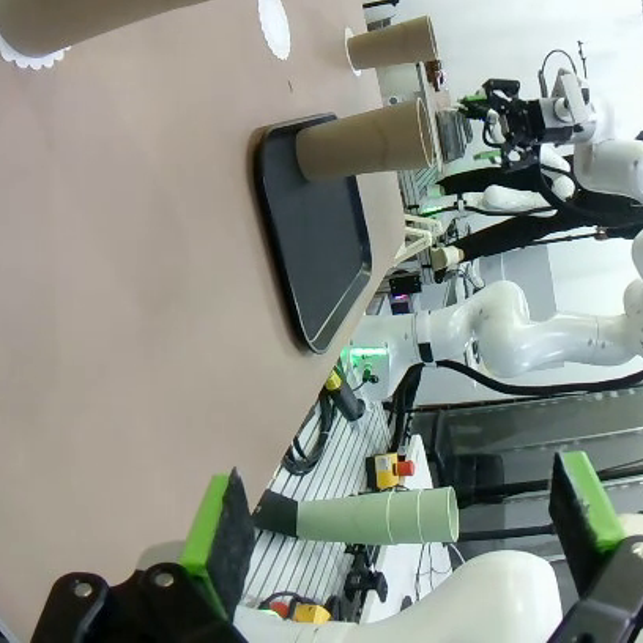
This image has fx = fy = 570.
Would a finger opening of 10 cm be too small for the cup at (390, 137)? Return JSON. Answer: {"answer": false}
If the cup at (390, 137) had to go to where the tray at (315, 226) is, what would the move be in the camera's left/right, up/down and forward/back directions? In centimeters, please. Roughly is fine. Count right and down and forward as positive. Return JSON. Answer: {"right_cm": -10, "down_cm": 9, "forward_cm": 14}
